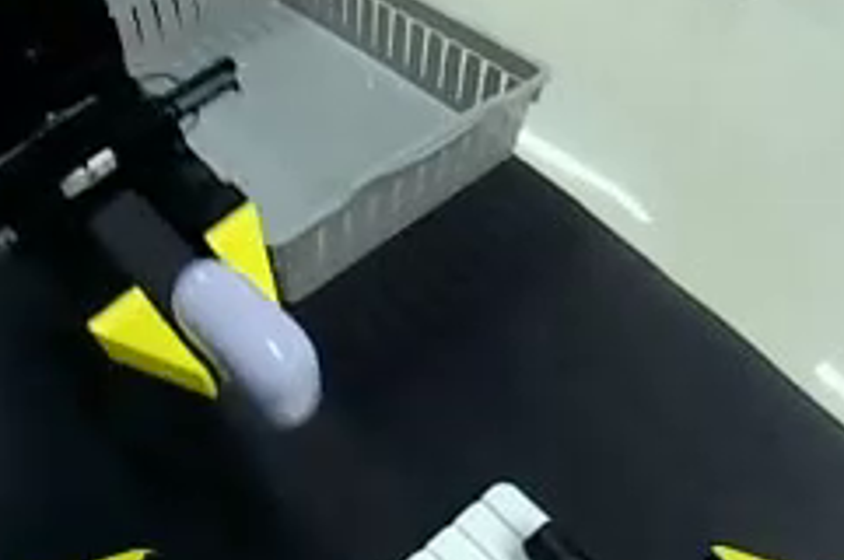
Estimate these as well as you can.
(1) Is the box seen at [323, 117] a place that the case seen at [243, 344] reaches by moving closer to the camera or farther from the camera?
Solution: Farther
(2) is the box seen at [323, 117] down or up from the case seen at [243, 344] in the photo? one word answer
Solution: Up
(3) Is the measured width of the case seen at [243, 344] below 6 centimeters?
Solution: Yes
